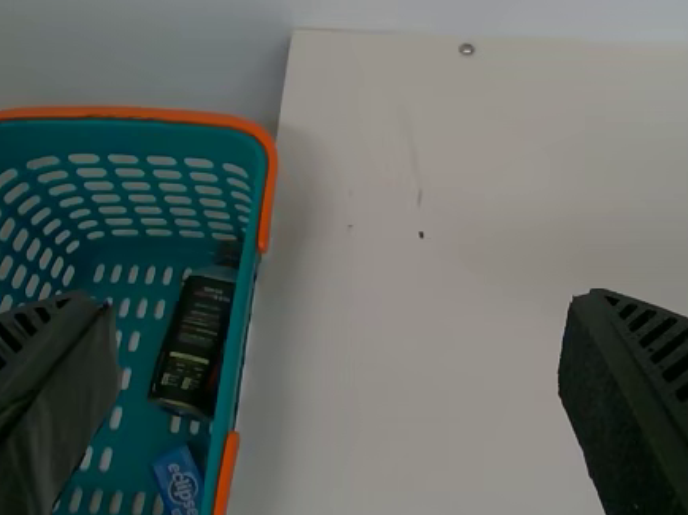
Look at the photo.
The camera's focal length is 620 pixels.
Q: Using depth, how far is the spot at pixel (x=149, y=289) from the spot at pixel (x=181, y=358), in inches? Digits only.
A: 5.3
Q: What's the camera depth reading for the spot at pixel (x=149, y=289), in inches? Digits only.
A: 25.4
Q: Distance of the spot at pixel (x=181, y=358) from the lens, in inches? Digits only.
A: 21.2
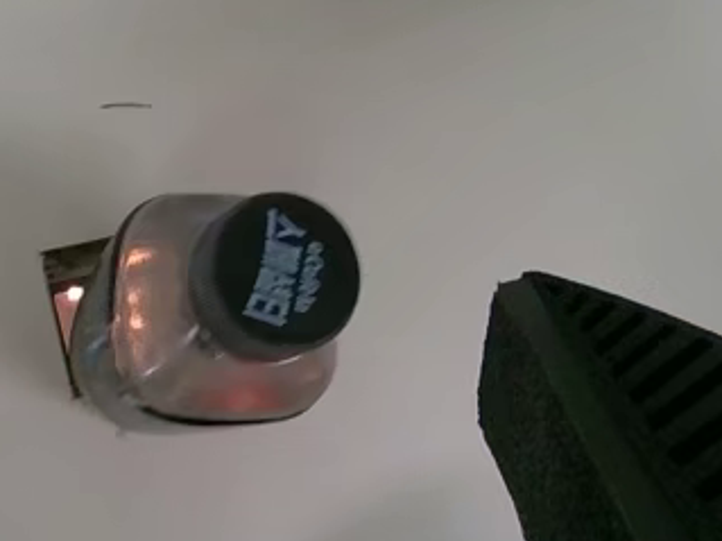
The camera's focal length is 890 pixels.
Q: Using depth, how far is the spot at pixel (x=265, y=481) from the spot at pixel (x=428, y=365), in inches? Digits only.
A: 3.6
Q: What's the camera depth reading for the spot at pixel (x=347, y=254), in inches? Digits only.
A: 8.5
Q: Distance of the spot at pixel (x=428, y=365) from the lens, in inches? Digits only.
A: 16.1
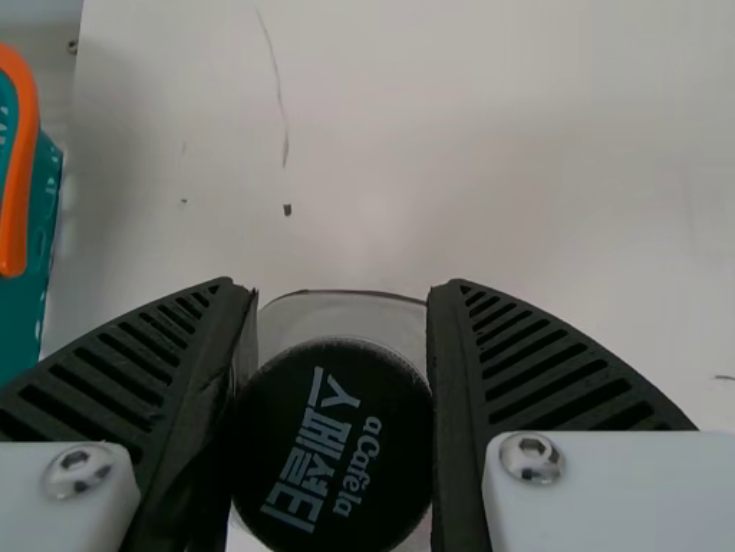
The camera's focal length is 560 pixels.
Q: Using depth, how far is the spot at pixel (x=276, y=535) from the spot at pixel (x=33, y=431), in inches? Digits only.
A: 1.7
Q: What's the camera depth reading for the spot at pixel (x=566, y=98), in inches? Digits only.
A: 12.9
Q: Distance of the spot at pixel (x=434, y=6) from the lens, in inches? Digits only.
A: 13.3
